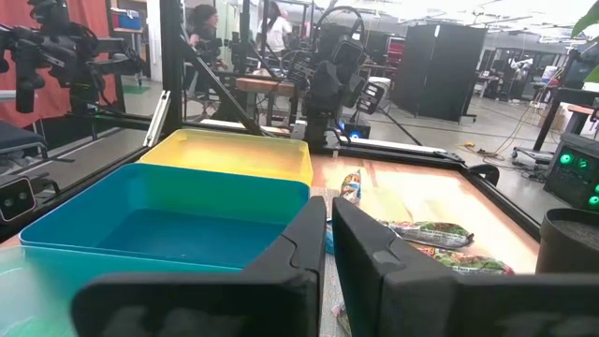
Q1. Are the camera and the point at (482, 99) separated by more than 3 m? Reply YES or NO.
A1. YES

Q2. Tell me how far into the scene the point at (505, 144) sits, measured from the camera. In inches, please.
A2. 153.0 in

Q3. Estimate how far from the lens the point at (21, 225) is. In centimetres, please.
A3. 36.3 cm

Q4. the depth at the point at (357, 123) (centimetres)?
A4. 277.3 cm

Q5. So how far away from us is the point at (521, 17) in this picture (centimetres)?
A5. 415.8 cm

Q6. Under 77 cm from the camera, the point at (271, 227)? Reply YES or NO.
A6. YES

